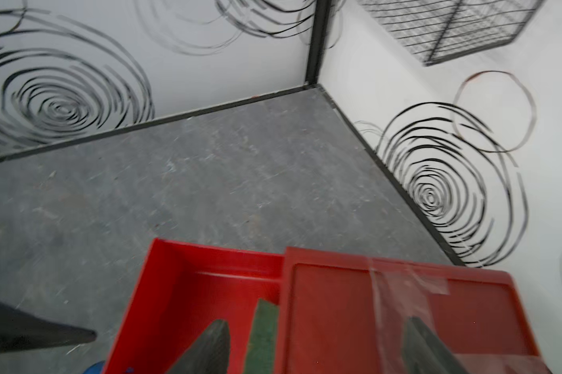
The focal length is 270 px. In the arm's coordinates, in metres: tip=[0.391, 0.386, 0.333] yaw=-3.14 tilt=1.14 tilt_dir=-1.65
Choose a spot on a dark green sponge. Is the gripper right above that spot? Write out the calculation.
Dark green sponge: at (264, 349)
Spot straight below the gripper: (291, 362)
Offset right in the picture ≈ -0.019 m
Offset up in the picture ≈ 0.012 m
Picture right, in the arm's axes = (cos(yaw), sin(yaw)) = (cos(-3.14), sin(-3.14)) = (-1.000, -0.002)
Picture up, in the arm's axes = (-sin(yaw), cos(yaw)) = (0.002, -1.000)
Move = offset right × picture right + offset up × picture up = -0.019 × (-1.000, -0.002) + 0.012 × (0.002, -1.000) = (0.019, -0.012) m
New position = tip + move = (0.391, 0.386) + (0.019, -0.012) = (0.410, 0.374) m
Distance to move = √(0.019² + (-0.012)²) = 0.022 m
Lined up (within 0.02 m)? 0.022 ≥ 0.02, so no
